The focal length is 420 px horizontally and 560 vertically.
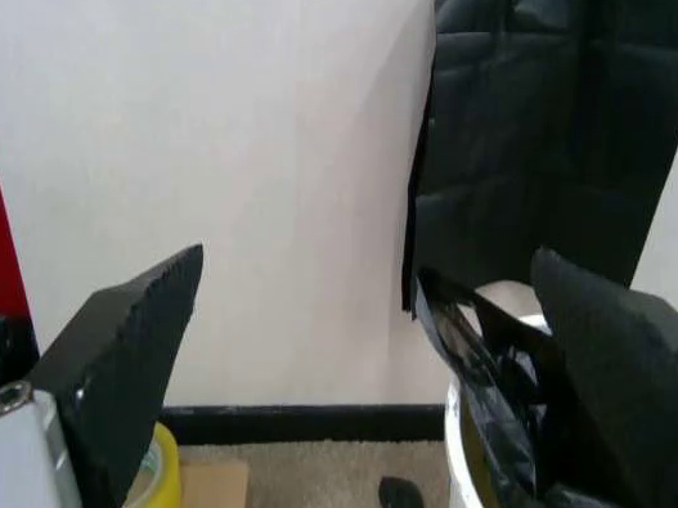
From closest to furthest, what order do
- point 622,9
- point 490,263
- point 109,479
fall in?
point 109,479
point 622,9
point 490,263

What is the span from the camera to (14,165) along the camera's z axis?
454 millimetres

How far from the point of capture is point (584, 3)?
0.435 metres

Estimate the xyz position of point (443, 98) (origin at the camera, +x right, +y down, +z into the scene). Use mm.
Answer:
(103, -114, 409)

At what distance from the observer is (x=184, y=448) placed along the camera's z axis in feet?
1.969

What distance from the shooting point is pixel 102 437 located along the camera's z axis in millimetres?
76

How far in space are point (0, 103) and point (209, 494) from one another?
39.4 centimetres

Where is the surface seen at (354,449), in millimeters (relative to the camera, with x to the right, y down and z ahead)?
(25, 220, 623)

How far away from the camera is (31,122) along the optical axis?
1.444ft

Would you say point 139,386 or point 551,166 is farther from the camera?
point 551,166

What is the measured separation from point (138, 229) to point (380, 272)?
30.1cm

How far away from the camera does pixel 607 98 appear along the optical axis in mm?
450

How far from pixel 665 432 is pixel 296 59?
42.3 cm

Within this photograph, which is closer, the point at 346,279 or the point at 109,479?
the point at 109,479

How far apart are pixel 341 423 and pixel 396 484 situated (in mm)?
101

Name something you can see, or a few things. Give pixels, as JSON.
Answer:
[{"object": "bag", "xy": [495, 380]}]

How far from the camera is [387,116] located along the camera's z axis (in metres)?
0.476

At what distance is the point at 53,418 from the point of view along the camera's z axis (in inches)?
2.61
